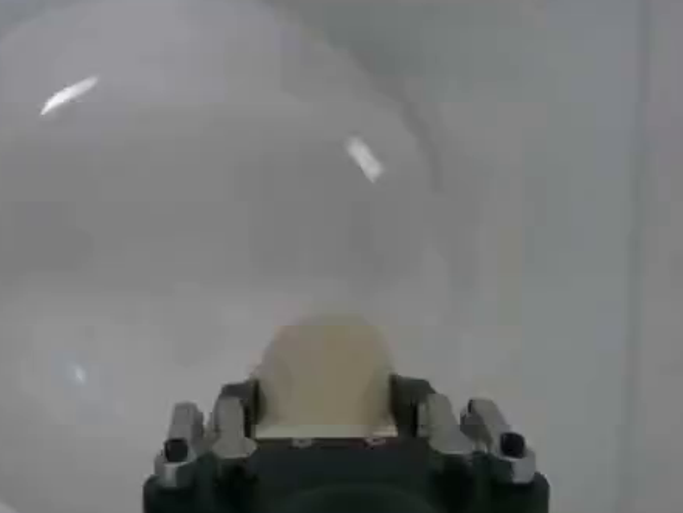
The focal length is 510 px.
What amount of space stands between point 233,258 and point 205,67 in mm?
111

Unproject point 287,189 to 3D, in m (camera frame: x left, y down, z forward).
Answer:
(0.034, -0.041, 0.312)

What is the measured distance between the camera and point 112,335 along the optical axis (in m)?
0.279

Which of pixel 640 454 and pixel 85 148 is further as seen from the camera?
pixel 640 454

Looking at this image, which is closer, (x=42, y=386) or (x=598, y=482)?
(x=42, y=386)

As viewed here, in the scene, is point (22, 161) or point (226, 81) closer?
point (22, 161)

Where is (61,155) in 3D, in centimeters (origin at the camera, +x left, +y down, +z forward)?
(15.3, -5.5, 26.4)

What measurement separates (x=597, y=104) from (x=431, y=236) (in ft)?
0.593

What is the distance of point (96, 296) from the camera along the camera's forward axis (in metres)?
0.275

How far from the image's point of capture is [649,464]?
1.396 ft

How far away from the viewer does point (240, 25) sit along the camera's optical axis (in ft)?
0.928

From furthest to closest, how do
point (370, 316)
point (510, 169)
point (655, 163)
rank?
point (655, 163)
point (510, 169)
point (370, 316)

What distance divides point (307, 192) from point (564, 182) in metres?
0.206

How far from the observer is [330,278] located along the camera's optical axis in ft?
1.067

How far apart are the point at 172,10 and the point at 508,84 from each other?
236 millimetres

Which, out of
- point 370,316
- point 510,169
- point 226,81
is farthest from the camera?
point 510,169

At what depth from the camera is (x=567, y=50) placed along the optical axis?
39.2 centimetres

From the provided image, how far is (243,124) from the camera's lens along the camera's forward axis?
11.77 inches

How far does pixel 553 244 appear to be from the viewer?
39.6cm

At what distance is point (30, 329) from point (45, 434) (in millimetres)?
60

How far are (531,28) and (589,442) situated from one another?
32.5 cm

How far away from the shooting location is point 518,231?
0.383 metres

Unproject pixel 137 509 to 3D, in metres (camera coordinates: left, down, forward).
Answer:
(0.119, 0.147, 0.280)
